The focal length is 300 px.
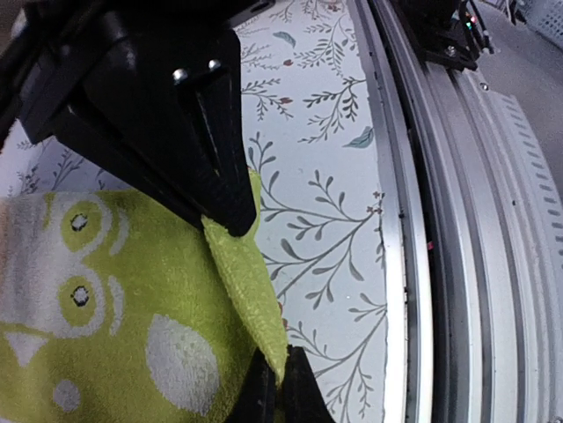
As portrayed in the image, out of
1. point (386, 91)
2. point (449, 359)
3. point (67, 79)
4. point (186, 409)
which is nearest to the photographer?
point (67, 79)

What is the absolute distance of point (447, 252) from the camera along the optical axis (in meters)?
0.16

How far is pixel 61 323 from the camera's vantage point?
0.10 meters

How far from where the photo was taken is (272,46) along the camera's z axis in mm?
218

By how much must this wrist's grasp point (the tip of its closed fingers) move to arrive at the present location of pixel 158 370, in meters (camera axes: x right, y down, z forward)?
(-0.048, 0.013, 0.007)

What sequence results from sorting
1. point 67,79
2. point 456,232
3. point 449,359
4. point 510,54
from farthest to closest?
1. point 510,54
2. point 456,232
3. point 449,359
4. point 67,79

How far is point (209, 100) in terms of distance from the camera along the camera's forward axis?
0.329ft

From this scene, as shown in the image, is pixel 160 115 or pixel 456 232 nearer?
pixel 160 115

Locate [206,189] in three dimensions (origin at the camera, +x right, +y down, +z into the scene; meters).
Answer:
(-0.024, -0.006, 0.096)

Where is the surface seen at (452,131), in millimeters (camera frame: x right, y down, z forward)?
(129, -56, 192)

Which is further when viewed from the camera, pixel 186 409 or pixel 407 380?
pixel 407 380

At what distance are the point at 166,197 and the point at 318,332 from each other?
0.09 meters

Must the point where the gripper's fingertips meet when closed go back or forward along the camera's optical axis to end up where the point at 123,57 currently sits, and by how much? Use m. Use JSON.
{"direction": "back", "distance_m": 0.034}

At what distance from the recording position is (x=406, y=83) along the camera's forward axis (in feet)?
0.71

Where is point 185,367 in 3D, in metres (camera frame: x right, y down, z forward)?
(-0.037, 0.062, 0.102)

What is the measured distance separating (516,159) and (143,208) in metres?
0.26

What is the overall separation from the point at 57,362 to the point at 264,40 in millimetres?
257

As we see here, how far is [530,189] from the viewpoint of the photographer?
0.566ft

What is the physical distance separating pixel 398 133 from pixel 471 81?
0.417 feet

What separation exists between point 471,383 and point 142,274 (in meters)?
0.17

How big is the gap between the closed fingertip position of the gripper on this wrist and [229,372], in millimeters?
24

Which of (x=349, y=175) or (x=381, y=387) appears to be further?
(x=349, y=175)

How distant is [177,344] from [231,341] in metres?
0.02

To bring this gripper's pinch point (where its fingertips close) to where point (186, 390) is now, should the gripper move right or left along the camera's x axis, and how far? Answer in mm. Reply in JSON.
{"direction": "left", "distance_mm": 36}

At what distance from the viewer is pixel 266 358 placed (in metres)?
0.08

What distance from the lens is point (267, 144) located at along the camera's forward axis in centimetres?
17.0

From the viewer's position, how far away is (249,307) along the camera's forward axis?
89 mm
